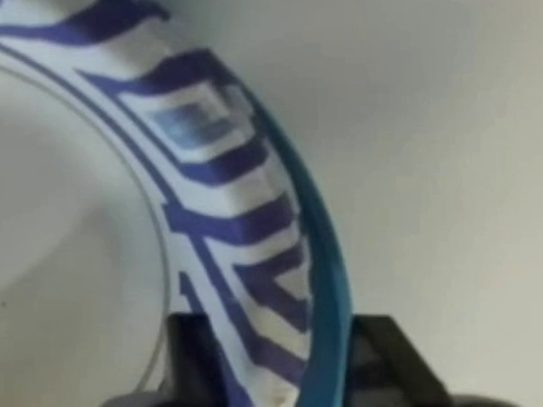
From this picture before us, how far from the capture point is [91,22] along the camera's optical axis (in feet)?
0.480

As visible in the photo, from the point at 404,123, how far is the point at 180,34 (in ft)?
0.332

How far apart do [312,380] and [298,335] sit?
19 millimetres

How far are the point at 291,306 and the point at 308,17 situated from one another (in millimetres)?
85

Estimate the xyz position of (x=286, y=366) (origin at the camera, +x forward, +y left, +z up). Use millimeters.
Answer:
(174, -3, -30)

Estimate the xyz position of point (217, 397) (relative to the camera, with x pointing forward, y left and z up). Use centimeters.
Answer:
(15.0, 0.8, -3.1)

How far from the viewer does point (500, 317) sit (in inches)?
10.70

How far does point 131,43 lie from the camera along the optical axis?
0.149 meters

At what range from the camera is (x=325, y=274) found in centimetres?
17.9

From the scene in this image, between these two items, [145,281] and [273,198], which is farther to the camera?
[145,281]

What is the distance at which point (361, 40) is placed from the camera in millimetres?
233

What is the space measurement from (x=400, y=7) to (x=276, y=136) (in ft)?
0.249

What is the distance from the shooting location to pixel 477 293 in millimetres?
267

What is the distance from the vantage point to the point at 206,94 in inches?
6.05

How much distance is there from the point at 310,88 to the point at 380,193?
0.034 metres

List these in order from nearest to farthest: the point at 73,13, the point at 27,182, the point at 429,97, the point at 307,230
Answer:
1. the point at 73,13
2. the point at 307,230
3. the point at 27,182
4. the point at 429,97

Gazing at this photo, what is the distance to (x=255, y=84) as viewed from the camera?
0.765 feet

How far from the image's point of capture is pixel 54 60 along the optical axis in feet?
0.513

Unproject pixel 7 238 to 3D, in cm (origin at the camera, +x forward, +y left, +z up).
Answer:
(20.0, 5.7, -0.7)

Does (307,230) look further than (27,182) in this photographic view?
No

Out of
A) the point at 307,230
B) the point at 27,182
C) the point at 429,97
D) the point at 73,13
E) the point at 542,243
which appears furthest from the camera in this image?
the point at 542,243

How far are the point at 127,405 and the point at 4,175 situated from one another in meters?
0.075

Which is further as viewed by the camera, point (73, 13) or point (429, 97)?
point (429, 97)
